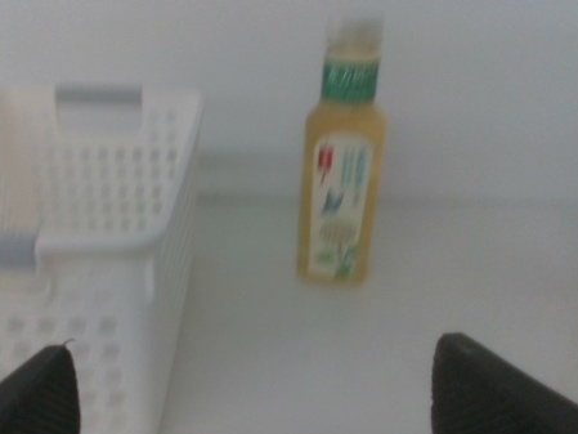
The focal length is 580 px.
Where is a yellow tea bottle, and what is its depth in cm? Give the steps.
Pixel: (346, 121)
Edge pixels: (305, 147), (381, 152)
Apparent size = √((381 - 305)² + (152 - 147)²) = 76 px
Real size ≈ 5.5 cm
Depth = focal length · real size / apparent size = 580 · 5.5 / 76 = 42.0 cm
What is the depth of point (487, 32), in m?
0.554
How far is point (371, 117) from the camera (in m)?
0.421
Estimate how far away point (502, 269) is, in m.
0.507
